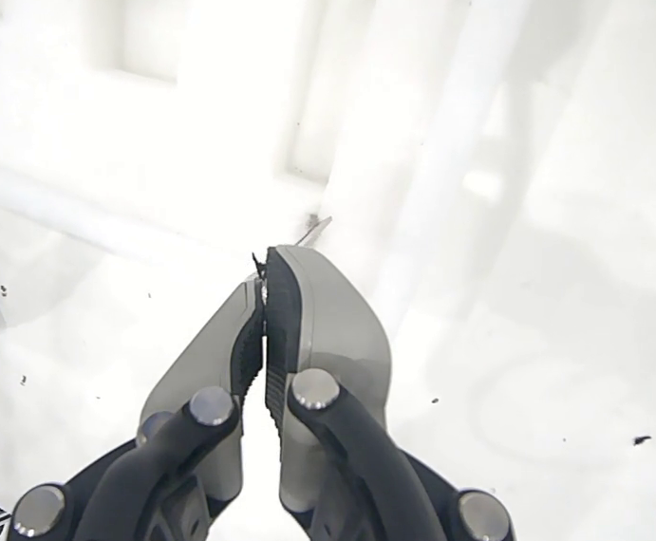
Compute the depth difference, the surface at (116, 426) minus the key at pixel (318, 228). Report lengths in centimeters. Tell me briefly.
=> 14.1 centimetres, approximately.
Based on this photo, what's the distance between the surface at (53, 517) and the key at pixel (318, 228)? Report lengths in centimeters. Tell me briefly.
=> About 13.9 centimetres.
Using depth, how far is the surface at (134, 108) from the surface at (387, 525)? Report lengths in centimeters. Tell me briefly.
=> My estimate is 19.2 centimetres.
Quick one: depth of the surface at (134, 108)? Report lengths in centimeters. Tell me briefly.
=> The surface at (134, 108) sits about 19.3 centimetres away.
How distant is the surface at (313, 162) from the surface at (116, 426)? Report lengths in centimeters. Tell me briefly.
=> About 26.7 centimetres, straight-line.
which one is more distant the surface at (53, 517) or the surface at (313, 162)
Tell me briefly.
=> That would be the surface at (313, 162).
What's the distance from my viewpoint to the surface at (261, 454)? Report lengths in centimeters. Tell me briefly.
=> I'd estimate 29.0 centimetres.
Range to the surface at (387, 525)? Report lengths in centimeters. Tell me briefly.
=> I'd estimate 6.6 centimetres.
